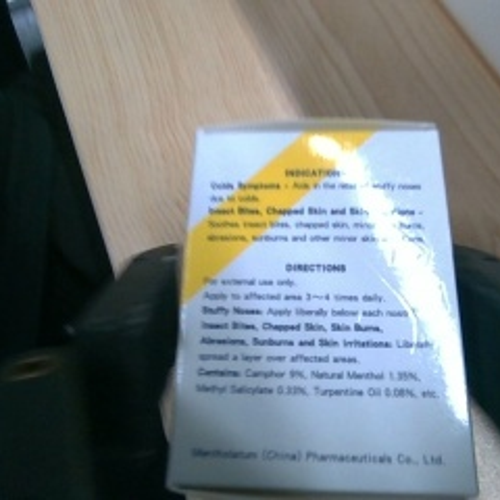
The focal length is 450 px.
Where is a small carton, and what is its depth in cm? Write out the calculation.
Pixel: (321, 388)
Edge pixels: (182, 306), (457, 310)
Apparent size = sqrt((457 - 182)^2 + (310 - 306)^2) = 275 px
Actual size: about 3.9 cm
Depth = focal length * actual size / apparent size = 450 * 3.9 / 275 = 6.4 cm
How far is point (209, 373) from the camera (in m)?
0.067
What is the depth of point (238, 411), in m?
0.068
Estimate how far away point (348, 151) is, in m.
0.080
